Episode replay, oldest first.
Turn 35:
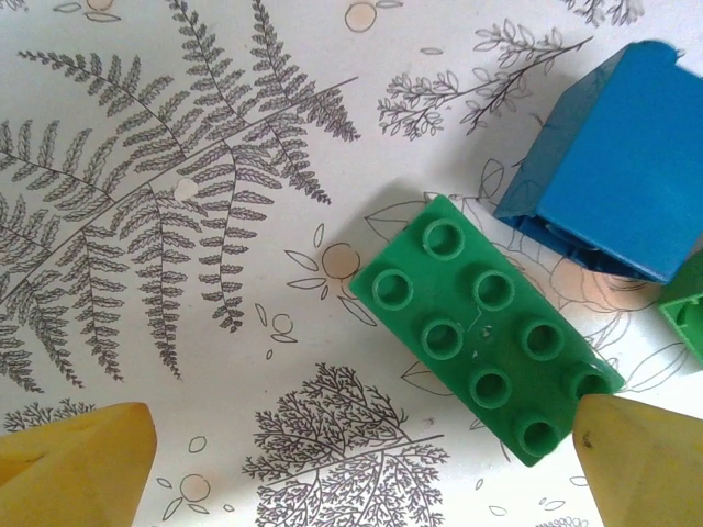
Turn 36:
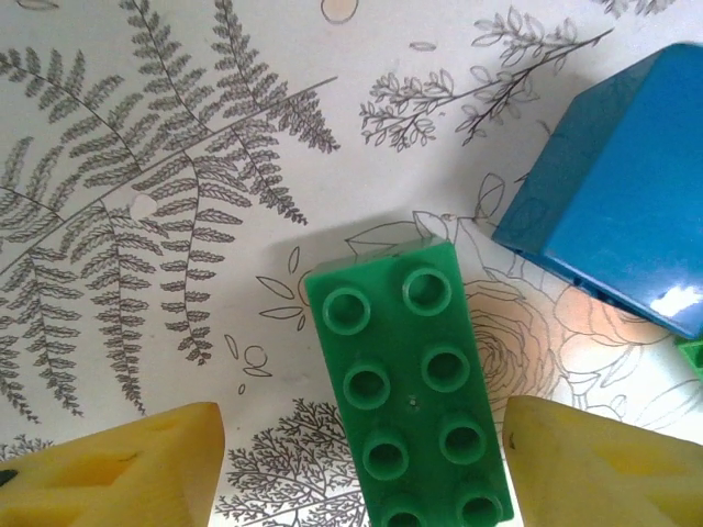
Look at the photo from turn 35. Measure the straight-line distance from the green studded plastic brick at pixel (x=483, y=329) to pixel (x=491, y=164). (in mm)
The distance is about 46 mm.
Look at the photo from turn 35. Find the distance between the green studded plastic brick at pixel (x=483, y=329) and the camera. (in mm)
Estimated at 104 mm.
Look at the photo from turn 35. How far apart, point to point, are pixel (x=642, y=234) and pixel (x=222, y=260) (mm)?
approx 103 mm
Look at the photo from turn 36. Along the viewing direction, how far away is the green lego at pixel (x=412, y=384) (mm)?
The depth is 87 mm.
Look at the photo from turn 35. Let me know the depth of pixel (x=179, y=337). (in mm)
That's 125 mm.
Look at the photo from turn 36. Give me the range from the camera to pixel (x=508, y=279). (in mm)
Approximately 105 mm.
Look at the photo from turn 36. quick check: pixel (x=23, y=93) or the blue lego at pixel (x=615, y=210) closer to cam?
Closer: the blue lego at pixel (x=615, y=210)
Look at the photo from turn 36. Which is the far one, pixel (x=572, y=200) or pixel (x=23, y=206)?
Pixel (x=23, y=206) sits farther back.
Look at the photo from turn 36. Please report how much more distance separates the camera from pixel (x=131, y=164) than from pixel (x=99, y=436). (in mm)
Around 30 mm, I think.
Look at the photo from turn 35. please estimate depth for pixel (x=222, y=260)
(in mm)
About 122 mm from the camera.
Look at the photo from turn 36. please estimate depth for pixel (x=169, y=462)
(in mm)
Its depth is about 69 mm.
